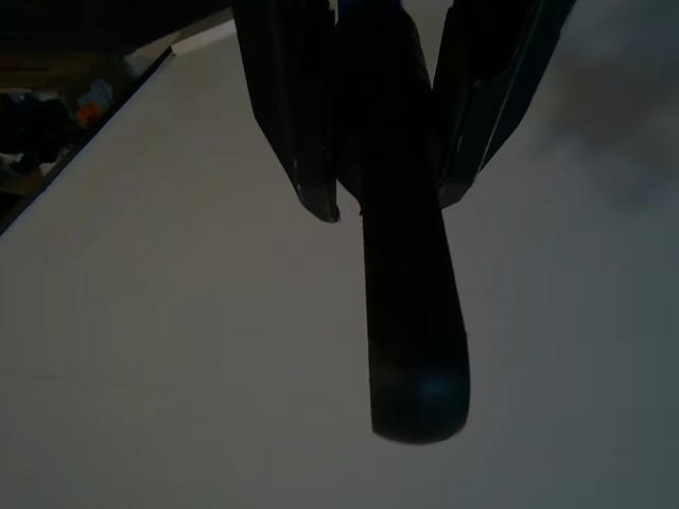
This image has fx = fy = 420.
larger camera distance the spot at pixel [446, 194] or the spot at pixel [398, 437]	The spot at pixel [446, 194].
the spot at pixel [298, 91] ↔ the spot at pixel [483, 122] distance	31 millimeters.
the spot at pixel [370, 325] depth estimate	60 millimeters.
